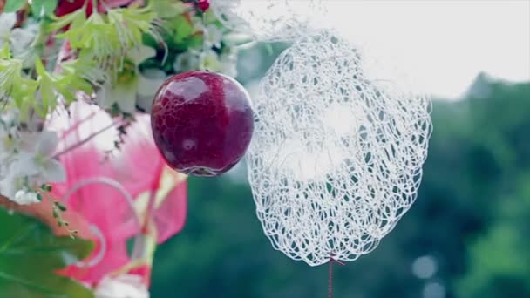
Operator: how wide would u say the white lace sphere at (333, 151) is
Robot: 13.1 cm
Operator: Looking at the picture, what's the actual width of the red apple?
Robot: 7.5 cm
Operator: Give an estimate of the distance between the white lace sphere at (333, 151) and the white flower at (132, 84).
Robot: 18.3 cm
